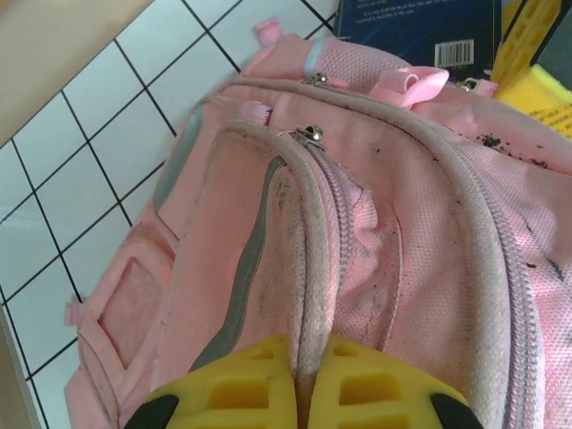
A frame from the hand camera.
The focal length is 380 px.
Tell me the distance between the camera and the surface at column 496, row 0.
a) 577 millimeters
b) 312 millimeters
b) 312 millimeters
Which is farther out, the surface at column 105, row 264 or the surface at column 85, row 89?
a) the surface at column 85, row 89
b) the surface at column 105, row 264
a) the surface at column 85, row 89
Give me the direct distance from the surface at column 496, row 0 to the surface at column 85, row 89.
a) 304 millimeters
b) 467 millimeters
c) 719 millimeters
b) 467 millimeters
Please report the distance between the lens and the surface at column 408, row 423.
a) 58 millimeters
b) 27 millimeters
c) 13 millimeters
a) 58 millimeters
